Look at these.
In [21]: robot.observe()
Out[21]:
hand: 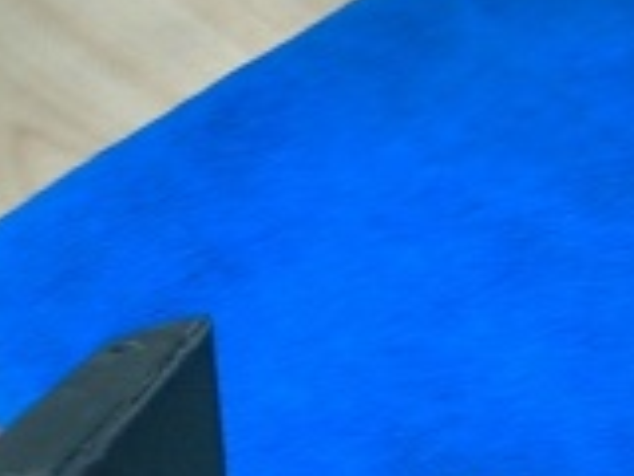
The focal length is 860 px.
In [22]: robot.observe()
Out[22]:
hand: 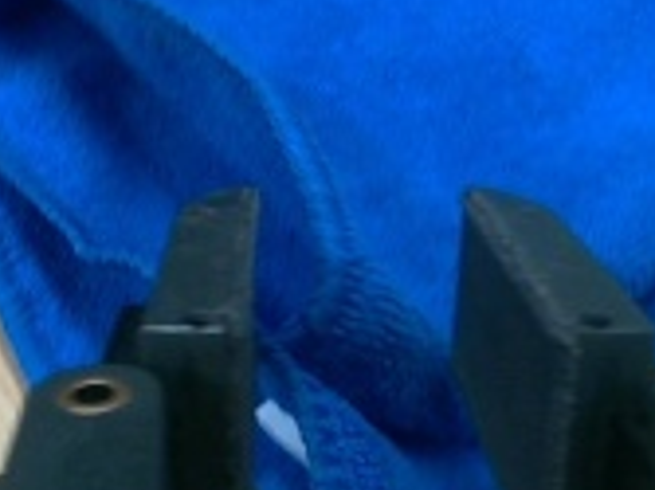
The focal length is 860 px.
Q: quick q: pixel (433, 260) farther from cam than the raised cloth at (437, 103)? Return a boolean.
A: false
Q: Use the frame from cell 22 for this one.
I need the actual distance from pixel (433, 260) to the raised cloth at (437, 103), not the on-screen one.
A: Taking depth into account, pixel (433, 260) and the raised cloth at (437, 103) are 41 millimeters apart.
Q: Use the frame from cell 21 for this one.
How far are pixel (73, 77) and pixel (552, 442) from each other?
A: A string stretched from pixel (73, 77) to pixel (552, 442) would measure 160 millimeters.
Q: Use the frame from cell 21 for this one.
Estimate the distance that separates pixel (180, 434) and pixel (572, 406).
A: The 3D distance between pixel (180, 434) and pixel (572, 406) comes to 81 millimeters.
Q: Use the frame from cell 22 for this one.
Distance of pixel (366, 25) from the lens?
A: Pixel (366, 25) lies at roughly 175 millimeters from the camera.
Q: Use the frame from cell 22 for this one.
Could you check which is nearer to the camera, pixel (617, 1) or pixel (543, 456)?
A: Of pixel (617, 1) and pixel (543, 456), the shallower in depth is pixel (543, 456).
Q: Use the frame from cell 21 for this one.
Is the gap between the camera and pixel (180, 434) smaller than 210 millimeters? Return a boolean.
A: true
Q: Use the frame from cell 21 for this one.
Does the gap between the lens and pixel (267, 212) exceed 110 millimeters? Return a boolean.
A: true
